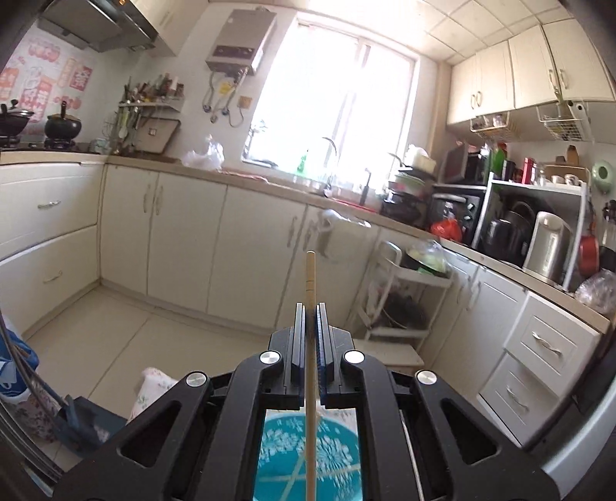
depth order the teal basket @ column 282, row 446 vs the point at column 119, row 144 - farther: The point at column 119, row 144.
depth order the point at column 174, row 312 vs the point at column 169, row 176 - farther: The point at column 174, row 312.
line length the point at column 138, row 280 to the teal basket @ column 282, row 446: 125.3 cm.
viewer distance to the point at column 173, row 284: 109.1 cm.
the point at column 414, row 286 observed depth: 116.1 cm.
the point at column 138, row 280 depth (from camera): 106.4 cm.
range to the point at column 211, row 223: 103.0 cm.
